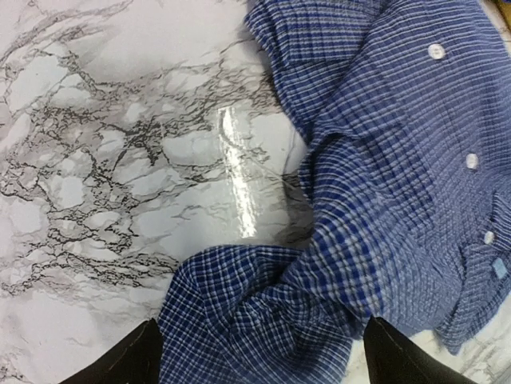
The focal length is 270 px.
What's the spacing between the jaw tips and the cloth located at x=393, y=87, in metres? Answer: around 0.168m
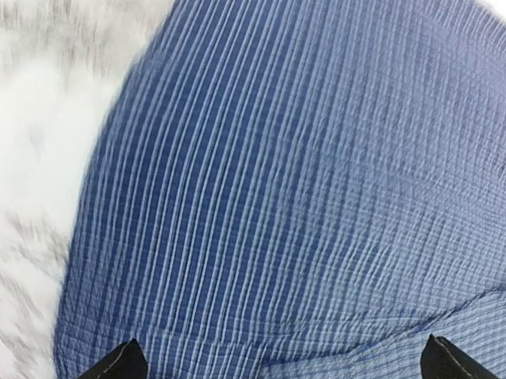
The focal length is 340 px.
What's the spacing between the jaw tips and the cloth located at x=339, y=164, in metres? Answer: around 0.123m
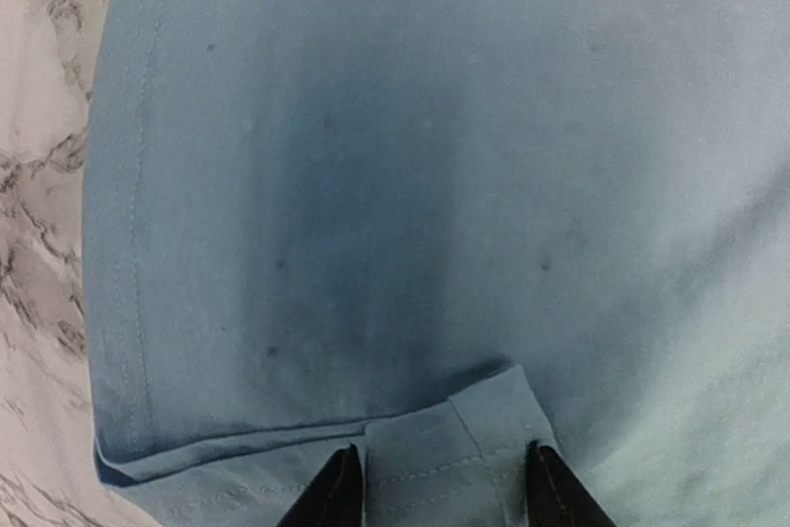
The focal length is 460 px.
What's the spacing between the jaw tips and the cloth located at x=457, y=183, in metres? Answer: around 0.065m
